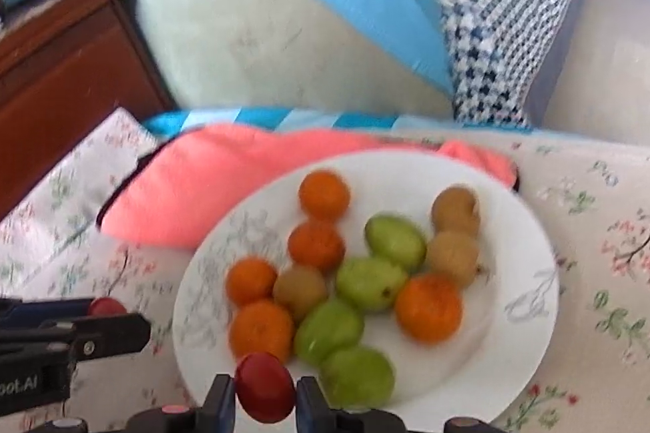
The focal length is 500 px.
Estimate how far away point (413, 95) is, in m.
0.379
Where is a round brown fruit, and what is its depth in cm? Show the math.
Position in the image: (300, 287)
Opposite edges: (281, 306), (319, 272)
Apparent size = sqrt((319 - 281)^2 + (306 - 272)^2) = 51 px
True size ≈ 2.6 cm
Distance = focal length * true size / apparent size = 500 * 2.6 / 51 = 25.5 cm
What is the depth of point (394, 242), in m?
0.244
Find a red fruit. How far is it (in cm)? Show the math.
Position in the image: (263, 380)
Opposite edges: (260, 352), (270, 423)
Apparent size = sqrt((270 - 260)^2 + (423 - 352)^2) = 72 px
True size ≈ 2.0 cm
Distance = focal length * true size / apparent size = 500 * 2.0 / 72 = 13.9 cm
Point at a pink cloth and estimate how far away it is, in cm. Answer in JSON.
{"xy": [207, 169], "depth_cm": 35.9}
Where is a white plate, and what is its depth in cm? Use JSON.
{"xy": [482, 368], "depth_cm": 20.3}
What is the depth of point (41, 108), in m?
0.430
